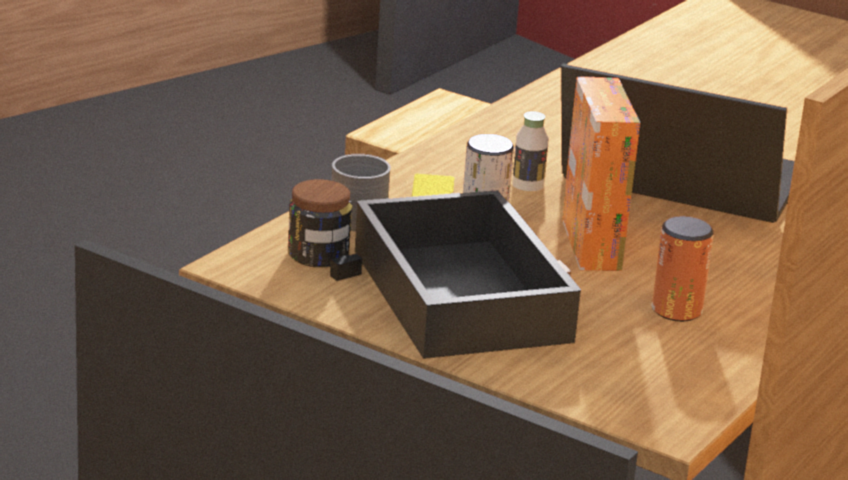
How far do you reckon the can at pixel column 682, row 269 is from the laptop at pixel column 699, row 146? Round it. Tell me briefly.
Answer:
I get 0.3 m.
